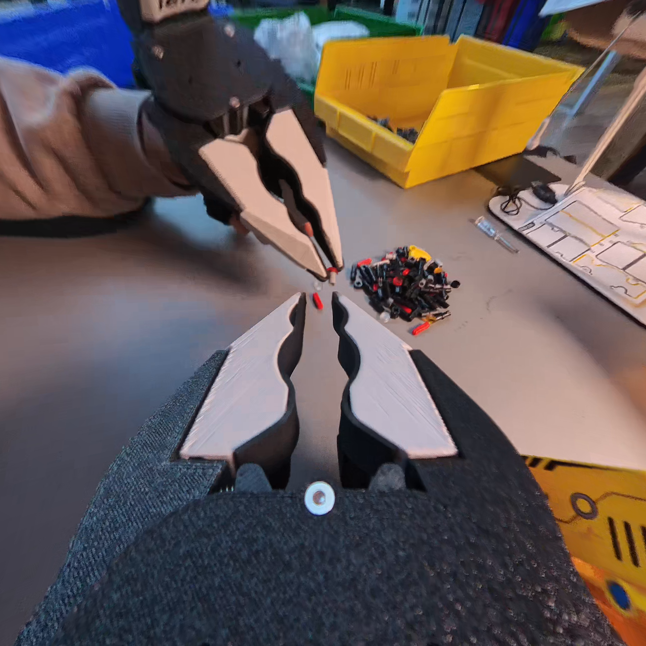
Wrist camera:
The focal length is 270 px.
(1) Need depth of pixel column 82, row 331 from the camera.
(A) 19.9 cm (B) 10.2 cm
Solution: (A)
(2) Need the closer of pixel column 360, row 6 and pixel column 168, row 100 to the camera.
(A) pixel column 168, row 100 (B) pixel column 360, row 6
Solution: (A)
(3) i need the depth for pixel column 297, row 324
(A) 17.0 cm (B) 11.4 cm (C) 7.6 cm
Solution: (B)
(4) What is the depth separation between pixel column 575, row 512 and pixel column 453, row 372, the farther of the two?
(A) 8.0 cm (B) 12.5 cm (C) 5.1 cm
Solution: (B)
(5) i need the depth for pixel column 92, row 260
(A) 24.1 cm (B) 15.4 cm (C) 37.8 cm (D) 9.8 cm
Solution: (A)
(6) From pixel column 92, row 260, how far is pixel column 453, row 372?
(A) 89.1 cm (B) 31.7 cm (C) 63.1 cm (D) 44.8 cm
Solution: (B)
